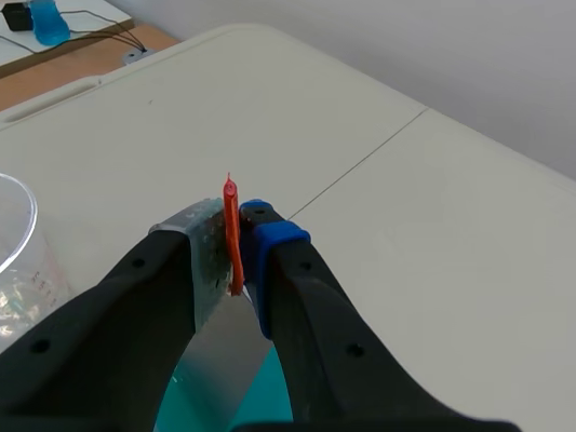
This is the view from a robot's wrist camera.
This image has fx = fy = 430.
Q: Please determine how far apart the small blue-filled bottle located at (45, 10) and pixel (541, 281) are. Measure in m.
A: 0.957 m.
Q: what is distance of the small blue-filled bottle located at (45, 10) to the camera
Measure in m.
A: 0.816 m.
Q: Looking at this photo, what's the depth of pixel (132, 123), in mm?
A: 397 mm.
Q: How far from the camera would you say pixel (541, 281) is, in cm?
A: 31.7 cm.
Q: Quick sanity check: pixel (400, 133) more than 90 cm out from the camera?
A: No.
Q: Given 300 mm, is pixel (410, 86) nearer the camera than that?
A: No.
